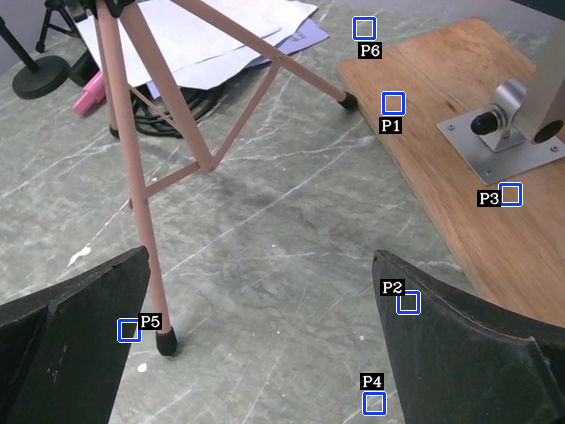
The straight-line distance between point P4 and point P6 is 21.3 inches.
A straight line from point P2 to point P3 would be 13.8 inches long.
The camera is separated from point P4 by 12.8 inches.
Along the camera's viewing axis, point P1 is 19.4 inches out.
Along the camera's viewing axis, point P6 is 24.1 inches out.
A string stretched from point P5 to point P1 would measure 17.7 inches.
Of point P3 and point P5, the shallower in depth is point P5.
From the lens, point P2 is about 4.3 inches away.
